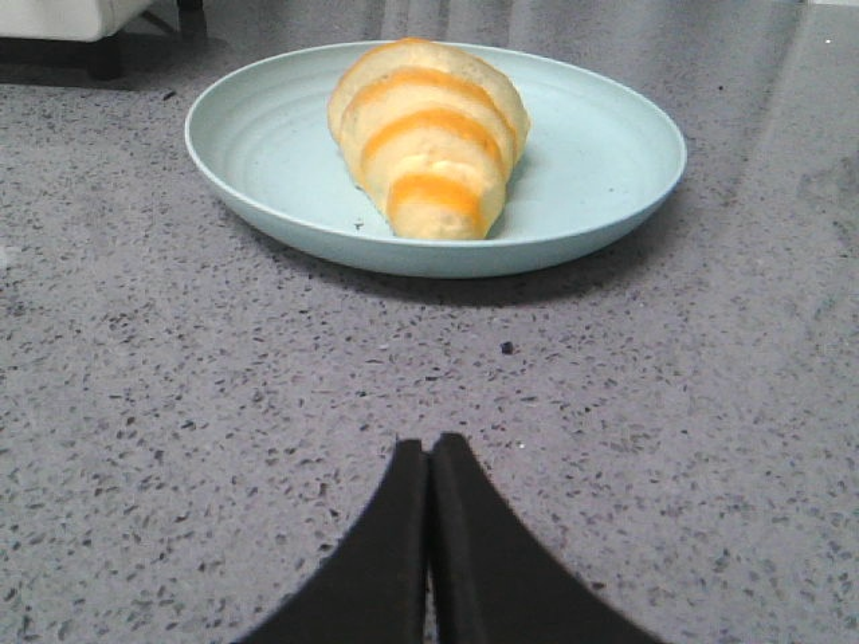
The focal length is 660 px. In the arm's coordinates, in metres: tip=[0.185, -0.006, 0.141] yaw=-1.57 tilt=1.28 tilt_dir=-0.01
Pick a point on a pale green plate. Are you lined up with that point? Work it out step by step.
Pale green plate: pixel (604, 160)
Where the gripper would land, going straight down: (435, 600)
Error right in the image ≈ 0.082 m
Error up in the image ≈ 0.205 m
Image right, in the arm's axes = (cos(yaw), sin(yaw)) = (cos(-1.57), sin(-1.57)) = (0.001, -1.000)
Image up, in the arm's axes = (-sin(yaw), cos(yaw)) = (1.000, 0.001)
Move = error right × image right + error up × image up = 0.082 × (0.001, -1.000) + 0.205 × (1.000, 0.001) = (0.205, -0.082) m
Target = tip + move = (0.185, -0.006) + (0.205, -0.082) = (0.390, -0.088) m
Distance to move = √(0.205² + (-0.082)²) = 0.221 m
Lined up (within 0.02 m)? 0.221 ≥ 0.02, so no
